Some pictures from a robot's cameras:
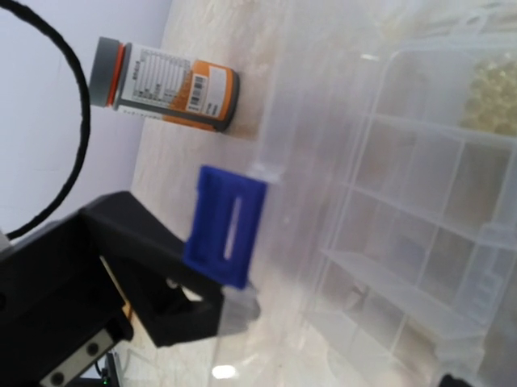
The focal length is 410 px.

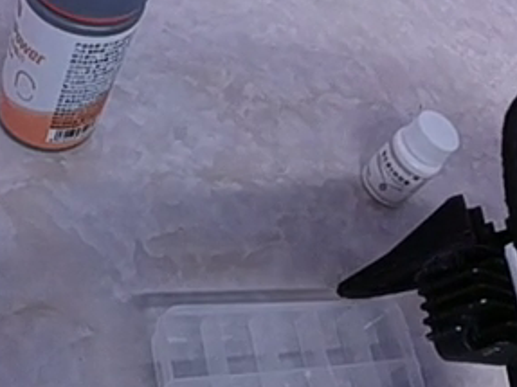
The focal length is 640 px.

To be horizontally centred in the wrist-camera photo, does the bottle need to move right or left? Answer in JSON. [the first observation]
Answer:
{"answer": "right"}
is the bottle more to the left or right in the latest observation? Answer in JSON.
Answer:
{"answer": "right"}
